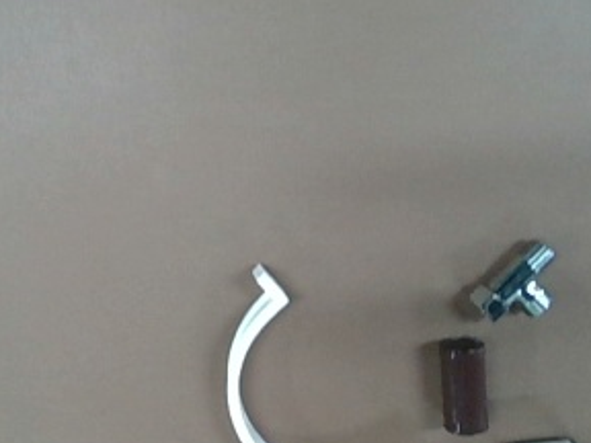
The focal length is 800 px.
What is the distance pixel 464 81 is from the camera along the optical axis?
1.727 feet

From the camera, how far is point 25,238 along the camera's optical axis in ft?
1.70

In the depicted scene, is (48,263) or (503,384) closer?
(48,263)

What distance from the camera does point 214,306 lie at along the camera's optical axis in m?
0.54

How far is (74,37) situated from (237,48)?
4.05 inches

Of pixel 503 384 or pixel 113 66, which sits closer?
pixel 113 66

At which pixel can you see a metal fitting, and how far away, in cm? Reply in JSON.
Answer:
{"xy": [516, 286], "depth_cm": 52.7}

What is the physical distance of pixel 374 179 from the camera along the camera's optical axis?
20.92 inches

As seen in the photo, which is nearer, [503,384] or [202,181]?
[202,181]

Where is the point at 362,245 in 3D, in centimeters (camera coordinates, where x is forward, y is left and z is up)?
(53.7, -4.3, -1.6)

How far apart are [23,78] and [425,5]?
0.26m

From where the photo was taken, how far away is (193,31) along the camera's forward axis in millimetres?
508

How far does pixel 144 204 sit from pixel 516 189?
244 mm

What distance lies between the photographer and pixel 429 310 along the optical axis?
54.7 cm

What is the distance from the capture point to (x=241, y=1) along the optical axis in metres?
0.51

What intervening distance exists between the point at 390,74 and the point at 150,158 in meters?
0.16

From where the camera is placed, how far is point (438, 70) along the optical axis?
524 millimetres

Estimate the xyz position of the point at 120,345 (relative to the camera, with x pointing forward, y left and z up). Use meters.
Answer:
(0.534, 0.121, -0.085)
